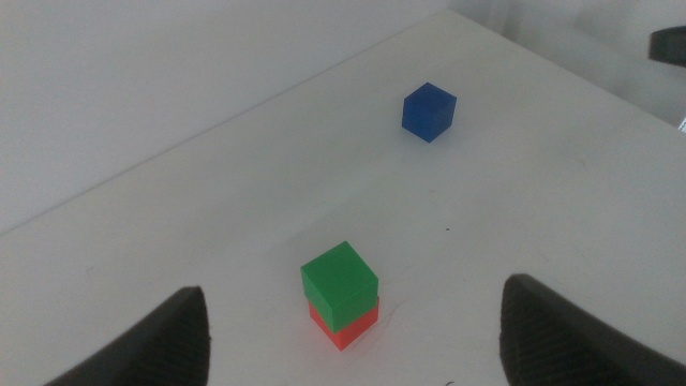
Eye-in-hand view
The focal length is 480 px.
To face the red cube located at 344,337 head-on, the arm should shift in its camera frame down.
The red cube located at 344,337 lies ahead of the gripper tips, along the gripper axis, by 28 cm.
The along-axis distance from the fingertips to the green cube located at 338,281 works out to 26 cm.
